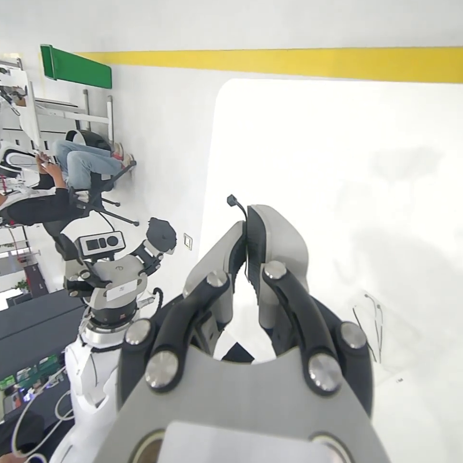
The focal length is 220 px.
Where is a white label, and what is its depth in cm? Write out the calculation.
Location: (236, 457)
Opposite edges: (159, 455), (339, 455)
Apparent span = 339 - 159 = 180 px
Real span: about 3.7 cm
Depth = focal length * real span / apparent span = 220 * 3.7 / 180 = 4.5 cm
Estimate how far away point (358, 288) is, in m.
0.331
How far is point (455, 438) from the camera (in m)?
0.285
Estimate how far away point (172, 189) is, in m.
1.801
